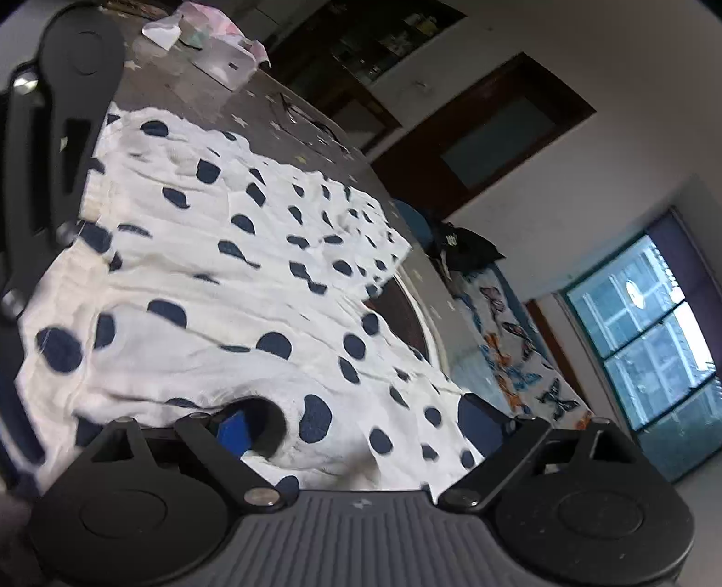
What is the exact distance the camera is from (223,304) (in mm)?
163

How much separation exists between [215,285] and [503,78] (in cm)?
297.6

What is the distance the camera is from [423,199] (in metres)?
2.586

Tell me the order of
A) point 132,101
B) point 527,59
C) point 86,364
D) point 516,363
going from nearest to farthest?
1. point 86,364
2. point 132,101
3. point 516,363
4. point 527,59

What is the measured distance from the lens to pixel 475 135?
2.535 metres

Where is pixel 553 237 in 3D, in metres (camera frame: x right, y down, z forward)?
(1.239, -0.380, 1.928)

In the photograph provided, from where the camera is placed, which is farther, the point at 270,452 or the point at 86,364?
the point at 270,452

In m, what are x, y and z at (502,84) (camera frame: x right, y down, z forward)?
(1.155, -1.749, 2.250)

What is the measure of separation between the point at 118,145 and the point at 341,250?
0.210m

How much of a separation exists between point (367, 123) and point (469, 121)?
92.1 centimetres

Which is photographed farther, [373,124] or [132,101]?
[373,124]

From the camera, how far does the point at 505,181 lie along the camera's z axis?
2.109m

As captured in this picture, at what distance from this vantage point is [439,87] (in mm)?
2493

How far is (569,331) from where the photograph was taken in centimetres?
218.5

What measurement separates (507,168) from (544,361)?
1326 mm

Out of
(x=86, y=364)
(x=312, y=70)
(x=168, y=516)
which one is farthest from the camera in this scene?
(x=312, y=70)

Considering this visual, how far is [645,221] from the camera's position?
5.798 feet

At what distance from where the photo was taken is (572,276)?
2172mm

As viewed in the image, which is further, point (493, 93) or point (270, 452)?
point (493, 93)

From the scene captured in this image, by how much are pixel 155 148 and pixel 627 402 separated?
117.84 inches

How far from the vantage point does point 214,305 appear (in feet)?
0.511

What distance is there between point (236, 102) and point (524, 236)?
206.1 cm

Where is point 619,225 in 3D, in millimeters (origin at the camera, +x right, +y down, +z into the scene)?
(1653, -469, 1690)
